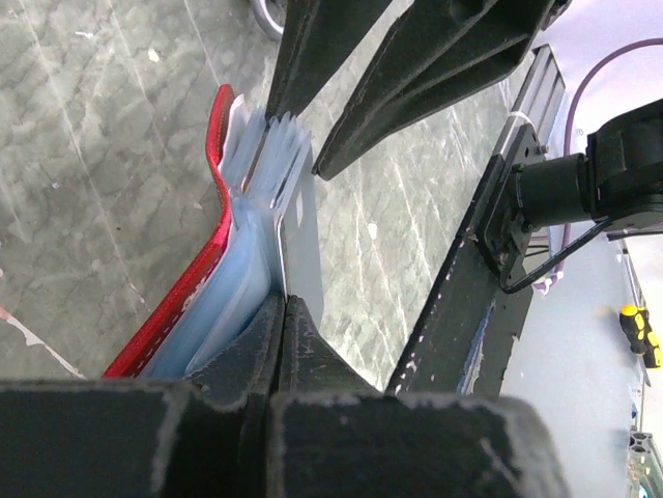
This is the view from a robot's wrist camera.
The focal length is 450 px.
> Let me know the depth of the surface at [221, 294]. No need to be exact. Say it as you would aloud.
one hundred seventeen millimetres
> In terms of distance from the camera, by what margin does the surface at [161, 160] exceed the surface at [259, 211]? No need to be exact. Say it as you would aloud.
sixty-two millimetres
> Guess how far the surface at [145, 120] is from the lens. No need to be exact. Say it as you would aloud.
one hundred eighty-seven millimetres
> Estimate the distance between the camera and the surface at [6, 120]. No need to be exact. Say it as you would aloud.
one hundred fifty millimetres
> Depth of the surface at [366, 314] from the viewer? No need to be exact. Say it as you would aloud.
two hundred seventy-six millimetres
